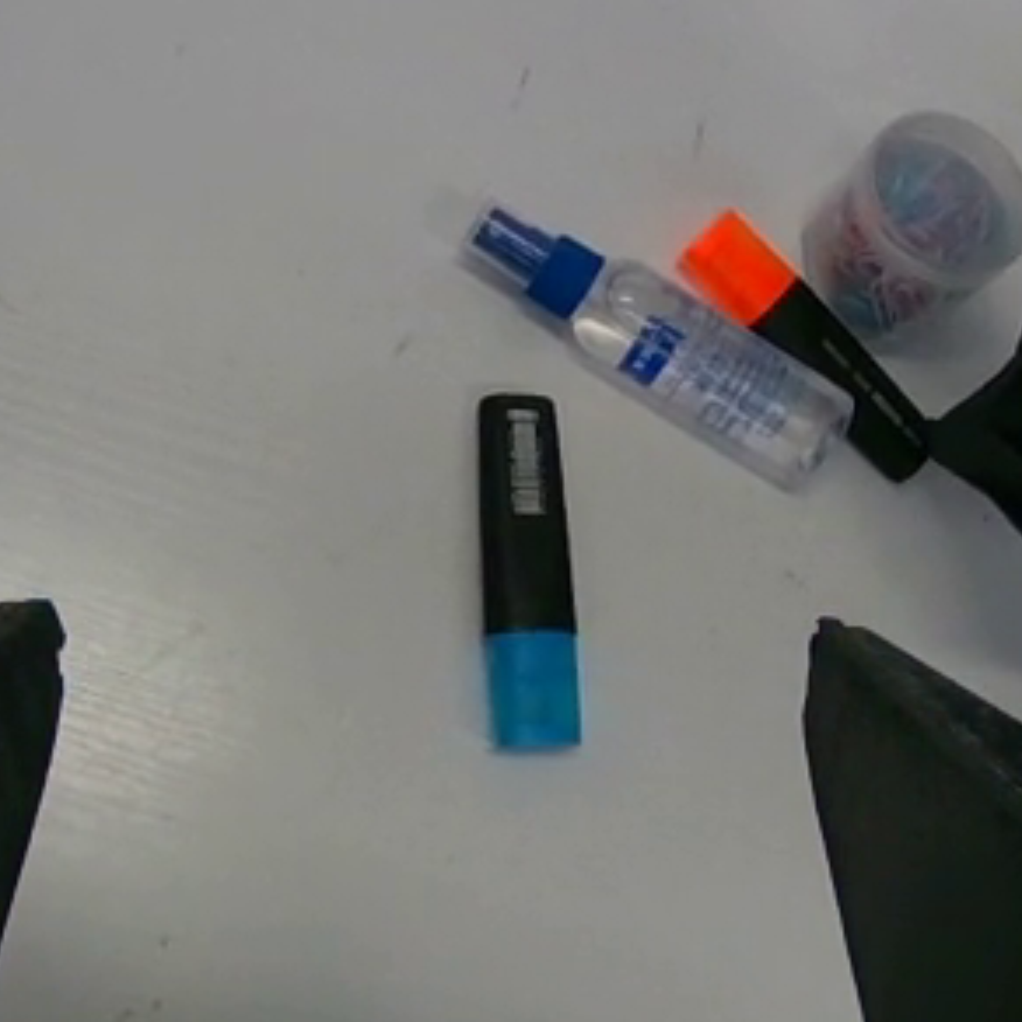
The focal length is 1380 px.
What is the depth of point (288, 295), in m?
0.41
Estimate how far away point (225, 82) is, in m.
0.42
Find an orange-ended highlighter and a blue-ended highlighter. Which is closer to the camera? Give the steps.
Orange-ended highlighter: at (733, 267), depth ≈ 44.0 cm
Blue-ended highlighter: at (530, 628), depth ≈ 38.9 cm
Comparison: 38.9 < 44.0
Answer: blue-ended highlighter
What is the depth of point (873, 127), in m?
0.49
